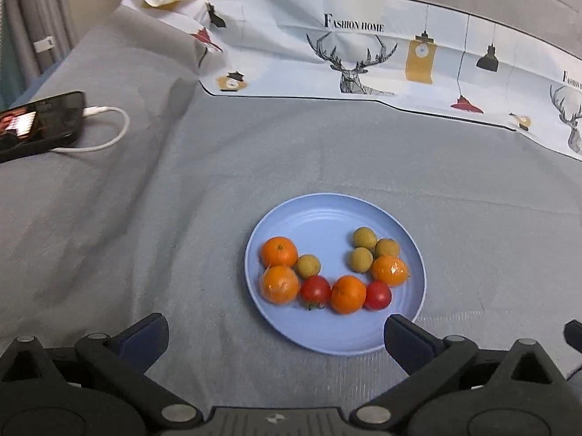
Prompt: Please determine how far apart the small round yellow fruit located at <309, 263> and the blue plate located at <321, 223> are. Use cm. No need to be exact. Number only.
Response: 7

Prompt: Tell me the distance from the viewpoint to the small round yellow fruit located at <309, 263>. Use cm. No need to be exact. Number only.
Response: 33

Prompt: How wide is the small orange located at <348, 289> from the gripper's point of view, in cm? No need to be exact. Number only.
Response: 3

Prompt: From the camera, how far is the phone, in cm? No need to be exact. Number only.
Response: 23

